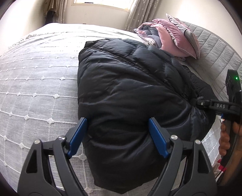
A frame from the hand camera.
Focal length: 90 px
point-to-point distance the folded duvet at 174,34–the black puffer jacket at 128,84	93.8 cm
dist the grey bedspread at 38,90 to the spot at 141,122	25.8 cm
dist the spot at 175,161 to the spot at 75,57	42.1 cm
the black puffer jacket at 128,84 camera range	13.1 cm
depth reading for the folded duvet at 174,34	62.8 cm
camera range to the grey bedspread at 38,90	18.4 cm
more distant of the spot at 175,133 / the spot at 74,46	the spot at 74,46
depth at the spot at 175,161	4.3 cm
